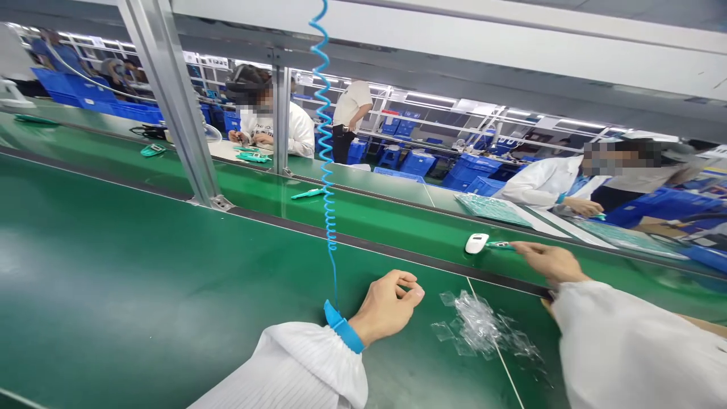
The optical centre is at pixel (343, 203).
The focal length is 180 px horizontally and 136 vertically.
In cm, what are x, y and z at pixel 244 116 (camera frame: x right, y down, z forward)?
(-56.6, -66.2, 100.6)

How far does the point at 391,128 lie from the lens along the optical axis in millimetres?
5516

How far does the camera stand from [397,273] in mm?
305

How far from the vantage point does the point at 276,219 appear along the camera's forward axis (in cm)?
47.2

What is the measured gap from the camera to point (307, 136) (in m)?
1.011

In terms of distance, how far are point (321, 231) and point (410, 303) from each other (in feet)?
0.872

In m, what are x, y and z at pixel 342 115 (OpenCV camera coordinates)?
(-0.002, -1.270, 1.914)

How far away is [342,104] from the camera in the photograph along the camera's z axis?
188.3 cm

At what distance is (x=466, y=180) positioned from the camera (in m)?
2.834

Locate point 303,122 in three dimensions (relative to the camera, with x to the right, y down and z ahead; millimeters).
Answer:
(-218, -586, 961)

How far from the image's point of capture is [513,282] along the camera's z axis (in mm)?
414

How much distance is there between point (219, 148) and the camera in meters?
0.881

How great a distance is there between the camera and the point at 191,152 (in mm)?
352
